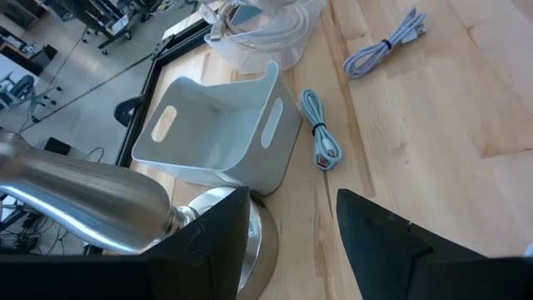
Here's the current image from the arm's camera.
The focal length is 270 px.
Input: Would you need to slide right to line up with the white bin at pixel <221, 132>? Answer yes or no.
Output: No.
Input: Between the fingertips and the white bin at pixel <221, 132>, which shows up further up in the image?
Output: The white bin at pixel <221, 132>.
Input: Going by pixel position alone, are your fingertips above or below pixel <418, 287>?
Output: Above.
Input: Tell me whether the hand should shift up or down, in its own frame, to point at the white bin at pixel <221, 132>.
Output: Down.
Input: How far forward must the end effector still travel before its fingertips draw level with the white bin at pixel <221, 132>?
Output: 29.4cm.
